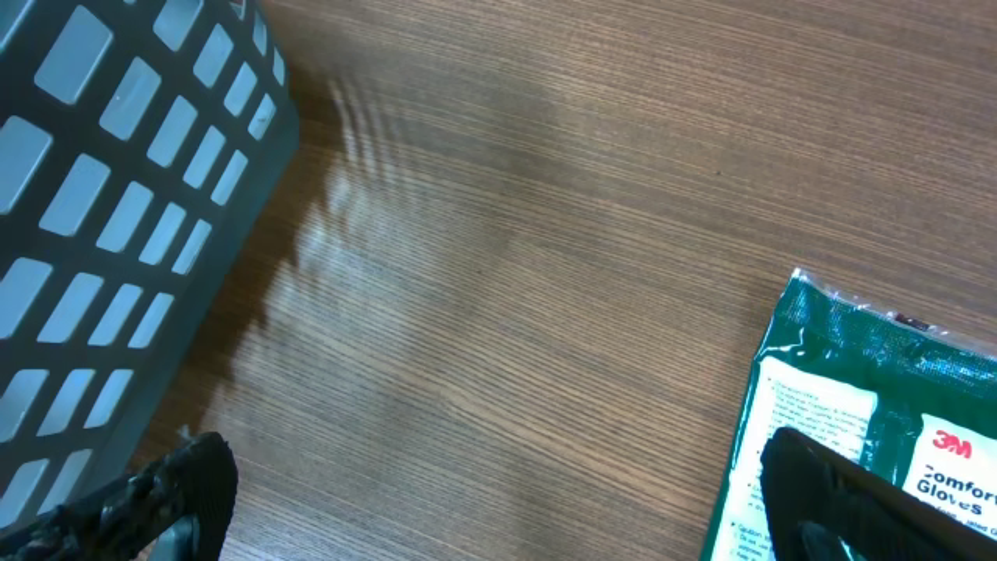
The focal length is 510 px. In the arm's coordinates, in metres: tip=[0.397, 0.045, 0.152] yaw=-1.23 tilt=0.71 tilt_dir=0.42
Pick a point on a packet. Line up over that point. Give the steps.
Packet: at (874, 381)
Spot straight below the gripper: (519, 430)
Gap right in the picture ≈ 0.167 m
Gap up in the picture ≈ 0.025 m
Picture right, in the arm's axes = (cos(yaw), sin(yaw)) = (cos(-1.23), sin(-1.23)) = (0.334, -0.942)
Picture up, in the arm's axes = (-sin(yaw), cos(yaw)) = (0.942, 0.334)
Move = gap right · picture right + gap up · picture up = 0.167 · (0.334, -0.942) + 0.025 · (0.942, 0.334) = (0.079, -0.149) m
New position = tip + move = (0.397, 0.045) + (0.079, -0.149) = (0.476, -0.104) m
Distance to move = √(0.079² + (-0.149)²) = 0.169 m
Already lined up (within 0.02 m)? 0.169 ≥ 0.02, so no
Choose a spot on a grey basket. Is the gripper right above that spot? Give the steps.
Grey basket: at (150, 117)
Spot straight below the gripper: (519, 430)
Gap right in the picture ≈ -0.130 m
Gap up in the picture ≈ 0.110 m
Picture right, in the arm's axes = (cos(yaw), sin(yaw)) = (cos(-1.23), sin(-1.23)) = (0.334, -0.942)
Picture up, in the arm's axes = (-sin(yaw), cos(yaw)) = (0.942, 0.334)
Move = gap right · picture right + gap up · picture up = -0.130 · (0.334, -0.942) + 0.110 · (0.942, 0.334) = (0.060, 0.159) m
New position = tip + move = (0.397, 0.045) + (0.060, 0.159) = (0.457, 0.204) m
Distance to move = √(0.060² + 0.159²) = 0.170 m
Lined up (within 0.02 m)? 0.170 ≥ 0.02, so no
